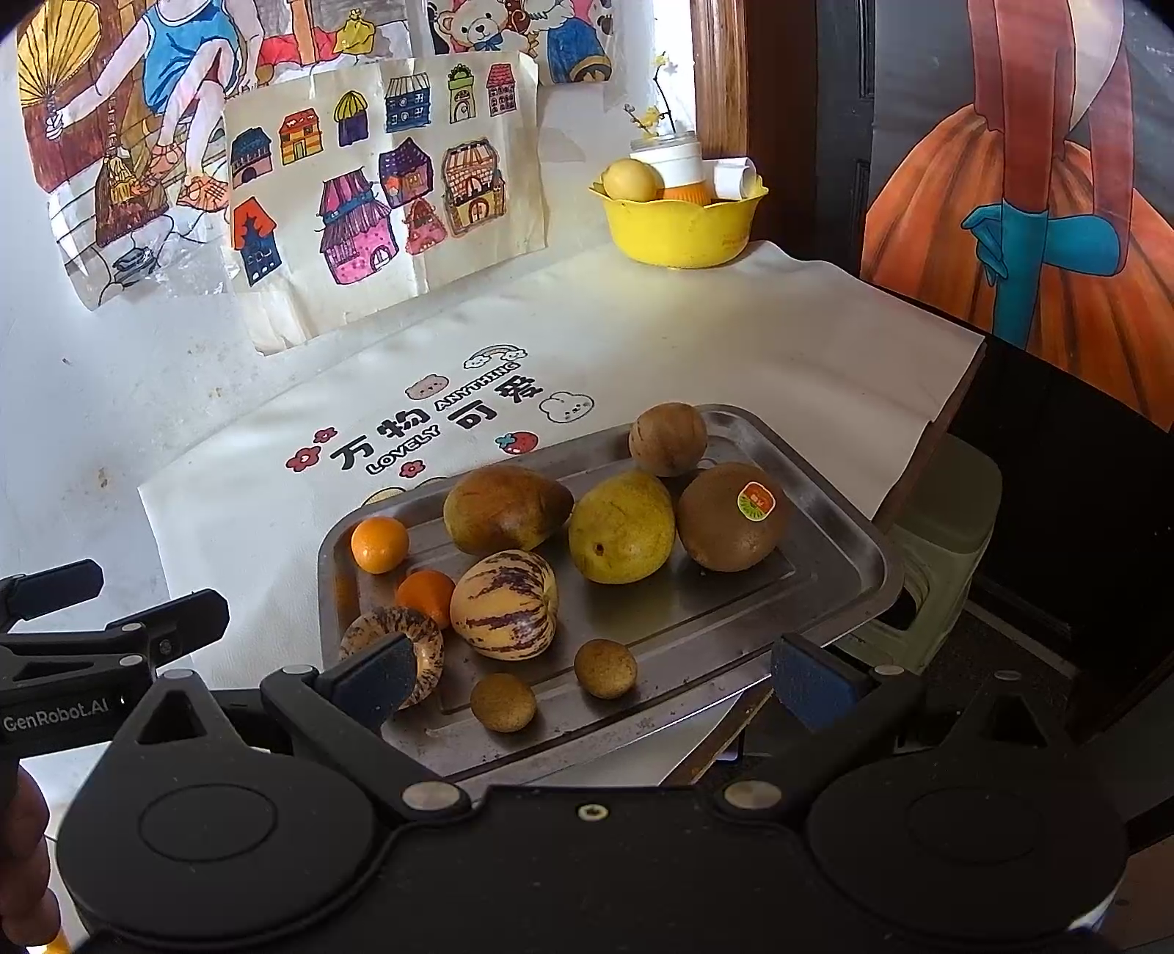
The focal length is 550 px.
Input: Please work out how wide the kiwi @ (727, 525) is.
(1) 1.6 inches
(2) 0.8 inches
(3) 2.3 inches
(4) 1.2 inches
Output: 3
Input: From this photo, how wide is the striped melon @ (503, 610)?
(1) 3.1 inches
(2) 5.0 inches
(3) 1.2 inches
(4) 2.0 inches
Output: 4
Input: I'd like to know the distance between the yellow bowl @ (670, 233) and the striped melon @ (503, 610).
(1) 55.7 inches
(2) 18.9 inches
(3) 11.0 inches
(4) 32.5 inches
Output: 2
Input: Please report the distance between the lens and the cloth @ (593, 339).
(1) 36.2 inches
(2) 19.6 inches
Output: 2
